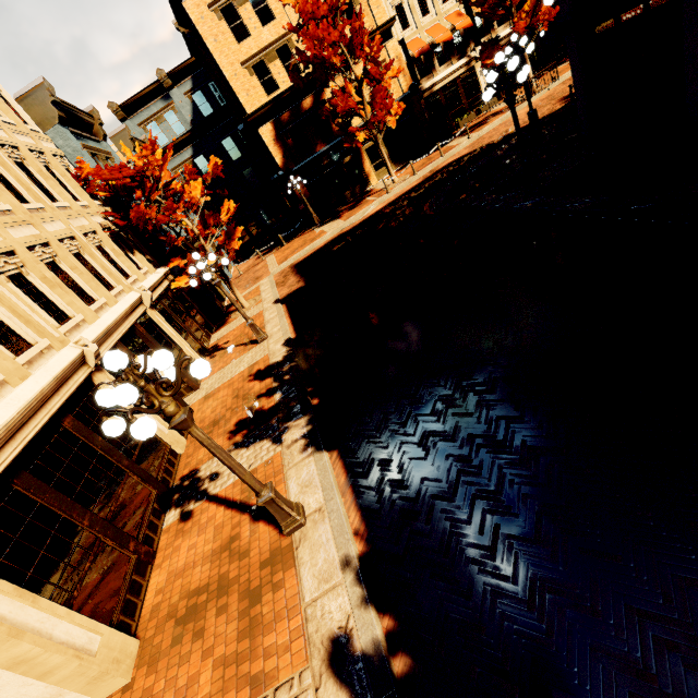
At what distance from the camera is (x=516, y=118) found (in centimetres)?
999

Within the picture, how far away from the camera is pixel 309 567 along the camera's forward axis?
486 cm

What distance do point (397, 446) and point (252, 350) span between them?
8.14 metres

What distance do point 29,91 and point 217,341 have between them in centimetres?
1162

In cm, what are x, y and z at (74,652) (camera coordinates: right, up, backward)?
(-359, -397, -457)

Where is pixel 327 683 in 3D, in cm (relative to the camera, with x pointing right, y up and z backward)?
(-23, -355, -371)

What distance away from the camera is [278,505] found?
5.25 metres

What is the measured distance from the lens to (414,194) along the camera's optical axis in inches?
726

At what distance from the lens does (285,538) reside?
549 cm

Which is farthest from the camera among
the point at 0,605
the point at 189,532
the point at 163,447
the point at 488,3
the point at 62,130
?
the point at 488,3

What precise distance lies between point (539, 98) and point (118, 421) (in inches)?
1055

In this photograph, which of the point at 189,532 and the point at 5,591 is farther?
the point at 189,532

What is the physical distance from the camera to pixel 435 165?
21.0 m

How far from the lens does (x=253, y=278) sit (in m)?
23.5

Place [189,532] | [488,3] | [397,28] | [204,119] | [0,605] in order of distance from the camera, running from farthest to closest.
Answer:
[204,119] → [397,28] → [488,3] → [189,532] → [0,605]

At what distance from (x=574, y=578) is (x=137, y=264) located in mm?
16634

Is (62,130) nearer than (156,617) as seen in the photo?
No

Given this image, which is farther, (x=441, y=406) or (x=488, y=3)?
(x=488, y=3)

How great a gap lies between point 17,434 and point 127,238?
12.2 m

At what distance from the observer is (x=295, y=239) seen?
26297 mm

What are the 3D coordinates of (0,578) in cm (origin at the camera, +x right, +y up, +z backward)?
(-448, -295, -449)

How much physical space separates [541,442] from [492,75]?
983 cm

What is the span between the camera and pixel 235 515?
21.3 ft
